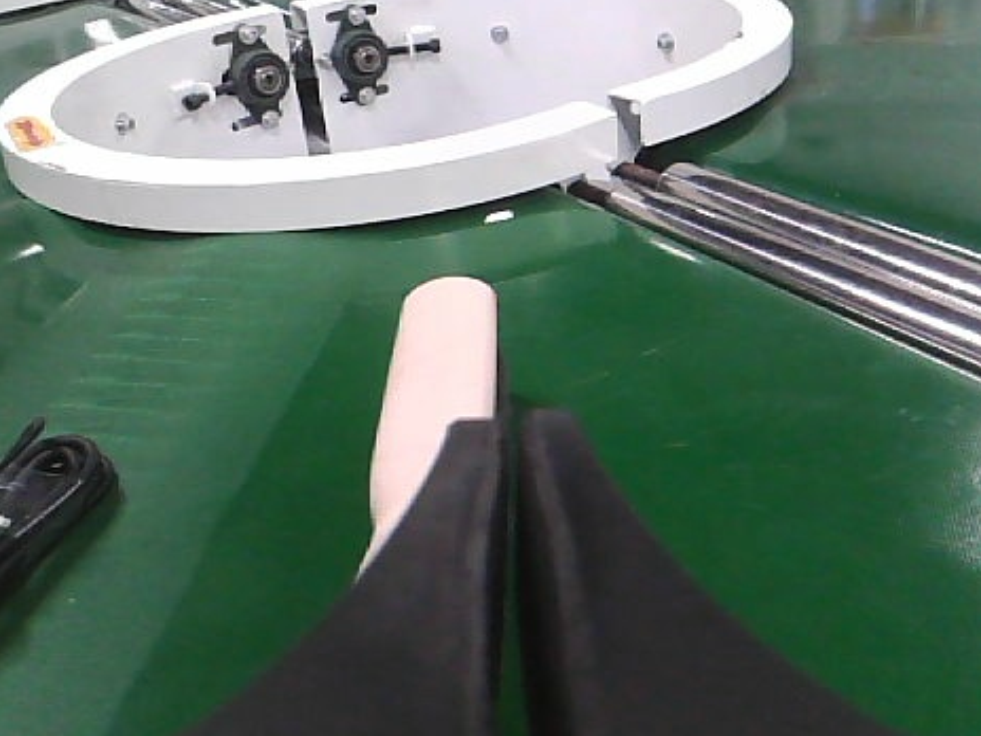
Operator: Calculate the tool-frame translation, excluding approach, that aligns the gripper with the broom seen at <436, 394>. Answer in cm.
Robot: left 2.1 centimeters; down 10.6 centimeters
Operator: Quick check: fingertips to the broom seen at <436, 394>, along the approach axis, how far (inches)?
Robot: 8.1 inches
